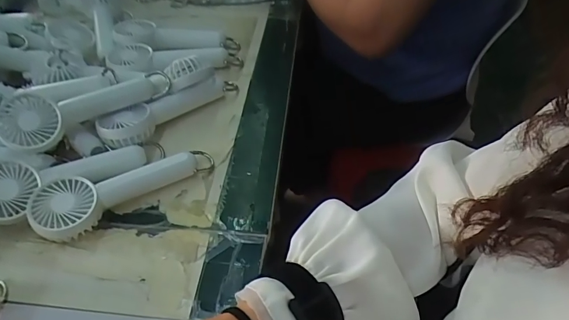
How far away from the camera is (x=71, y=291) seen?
32.9 centimetres

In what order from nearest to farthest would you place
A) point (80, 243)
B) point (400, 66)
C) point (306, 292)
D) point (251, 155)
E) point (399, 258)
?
point (306, 292), point (399, 258), point (80, 243), point (251, 155), point (400, 66)

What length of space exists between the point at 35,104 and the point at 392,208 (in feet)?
1.150

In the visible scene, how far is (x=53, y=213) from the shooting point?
34.0cm

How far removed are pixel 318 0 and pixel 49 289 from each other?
1.740 ft

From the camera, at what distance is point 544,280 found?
193 mm

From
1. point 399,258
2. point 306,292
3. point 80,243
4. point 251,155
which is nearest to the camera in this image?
point 306,292

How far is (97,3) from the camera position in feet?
1.827

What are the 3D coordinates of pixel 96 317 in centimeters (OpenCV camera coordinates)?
(-15.0, 12.6, 31.7)

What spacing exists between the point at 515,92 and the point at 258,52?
4.354ft

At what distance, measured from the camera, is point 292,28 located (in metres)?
0.605

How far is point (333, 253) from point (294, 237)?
0.041 m

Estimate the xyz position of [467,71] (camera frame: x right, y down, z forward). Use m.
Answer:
(0.295, -0.143, 0.641)

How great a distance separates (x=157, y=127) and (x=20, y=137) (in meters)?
0.127

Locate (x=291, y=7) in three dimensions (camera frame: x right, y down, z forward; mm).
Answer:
(11, -236, 617)

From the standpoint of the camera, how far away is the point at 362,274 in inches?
11.25

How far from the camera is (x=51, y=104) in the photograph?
39.2 centimetres

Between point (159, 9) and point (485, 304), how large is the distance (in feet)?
2.059

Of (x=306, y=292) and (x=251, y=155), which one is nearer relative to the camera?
(x=306, y=292)

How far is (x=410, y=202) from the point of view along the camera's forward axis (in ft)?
1.089

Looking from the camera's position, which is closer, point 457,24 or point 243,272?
point 243,272

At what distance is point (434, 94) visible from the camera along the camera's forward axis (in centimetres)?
65.5

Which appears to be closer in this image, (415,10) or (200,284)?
(200,284)
